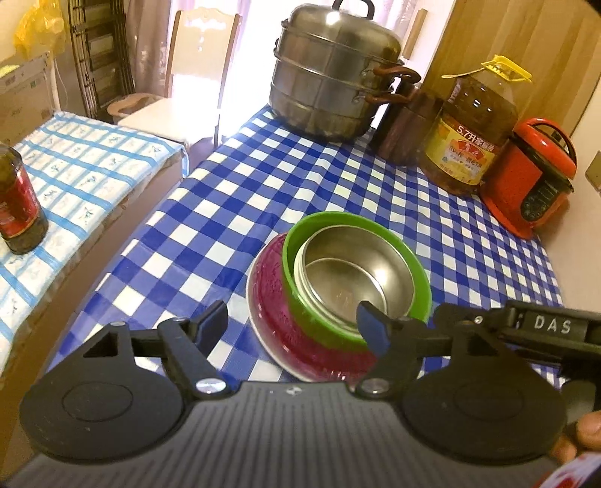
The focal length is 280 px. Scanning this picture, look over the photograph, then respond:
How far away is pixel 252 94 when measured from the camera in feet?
4.346

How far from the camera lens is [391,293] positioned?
27.1 centimetres

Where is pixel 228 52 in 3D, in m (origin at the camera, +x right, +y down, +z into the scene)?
(-0.314, -0.898, 1.120)

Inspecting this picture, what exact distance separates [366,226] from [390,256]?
0.042 meters

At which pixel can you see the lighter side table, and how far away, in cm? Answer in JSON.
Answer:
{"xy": [89, 157], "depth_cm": 79.4}

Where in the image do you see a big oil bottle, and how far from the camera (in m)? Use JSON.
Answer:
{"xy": [469, 134], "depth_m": 0.478}

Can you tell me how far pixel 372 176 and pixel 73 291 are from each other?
829 millimetres

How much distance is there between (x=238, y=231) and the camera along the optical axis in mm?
369

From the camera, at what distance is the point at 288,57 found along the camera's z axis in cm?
48.1

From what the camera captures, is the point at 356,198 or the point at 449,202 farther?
the point at 449,202

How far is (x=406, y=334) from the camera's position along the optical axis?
8.9 centimetres

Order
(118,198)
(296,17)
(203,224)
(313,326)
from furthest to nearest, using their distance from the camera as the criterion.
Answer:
(118,198) > (296,17) > (203,224) > (313,326)

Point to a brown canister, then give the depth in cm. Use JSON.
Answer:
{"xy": [405, 127], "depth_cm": 56.3}

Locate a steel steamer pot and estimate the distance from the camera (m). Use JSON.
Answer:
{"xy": [331, 74], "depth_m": 0.470}

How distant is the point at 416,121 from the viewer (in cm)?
54.5

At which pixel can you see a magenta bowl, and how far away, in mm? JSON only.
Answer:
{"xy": [278, 311], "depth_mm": 253}

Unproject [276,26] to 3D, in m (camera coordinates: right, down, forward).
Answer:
(-0.081, -0.995, 1.047)

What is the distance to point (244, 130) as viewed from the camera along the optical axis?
540mm

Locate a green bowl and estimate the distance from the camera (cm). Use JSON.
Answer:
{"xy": [301, 295], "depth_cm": 22.0}

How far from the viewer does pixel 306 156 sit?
0.535 meters

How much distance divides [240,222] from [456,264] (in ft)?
1.208

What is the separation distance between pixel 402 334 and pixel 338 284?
0.202 m

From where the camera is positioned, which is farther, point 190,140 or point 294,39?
point 190,140
